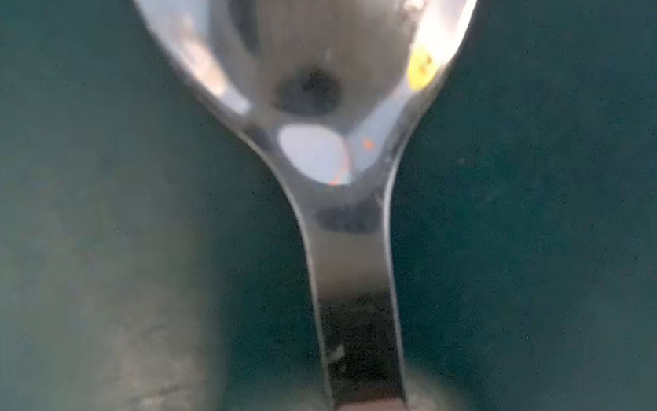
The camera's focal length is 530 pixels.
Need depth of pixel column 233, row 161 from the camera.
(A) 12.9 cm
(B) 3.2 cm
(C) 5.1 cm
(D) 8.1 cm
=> D
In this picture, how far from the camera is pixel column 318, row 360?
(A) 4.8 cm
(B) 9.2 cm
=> B
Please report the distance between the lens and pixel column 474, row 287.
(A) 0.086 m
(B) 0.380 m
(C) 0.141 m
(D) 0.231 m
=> A
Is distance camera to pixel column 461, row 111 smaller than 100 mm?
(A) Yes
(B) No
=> A
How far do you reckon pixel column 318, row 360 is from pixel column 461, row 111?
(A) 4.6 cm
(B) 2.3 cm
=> A
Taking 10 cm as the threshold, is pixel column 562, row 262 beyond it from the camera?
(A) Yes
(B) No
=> B
